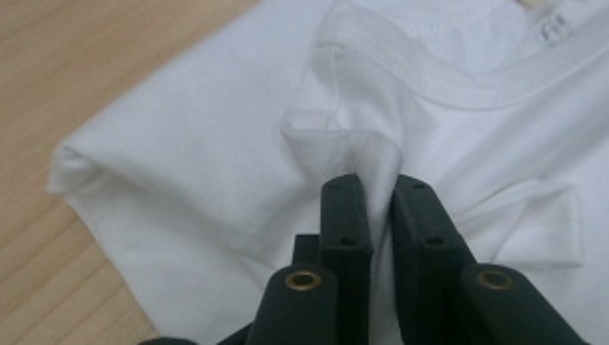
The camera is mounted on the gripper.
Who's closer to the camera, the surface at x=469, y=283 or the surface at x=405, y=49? That would be the surface at x=469, y=283.
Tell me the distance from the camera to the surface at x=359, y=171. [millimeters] Roughly 105mm from the viewpoint.
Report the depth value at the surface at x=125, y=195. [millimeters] Its depth is about 116mm.
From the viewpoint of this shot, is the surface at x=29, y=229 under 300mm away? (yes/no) yes
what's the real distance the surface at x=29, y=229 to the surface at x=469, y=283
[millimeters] Somewhere around 137mm.
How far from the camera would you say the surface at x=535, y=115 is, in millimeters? Roughly 113mm from the viewpoint.
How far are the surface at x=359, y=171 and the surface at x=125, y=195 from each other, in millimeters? Looks like 61mm.
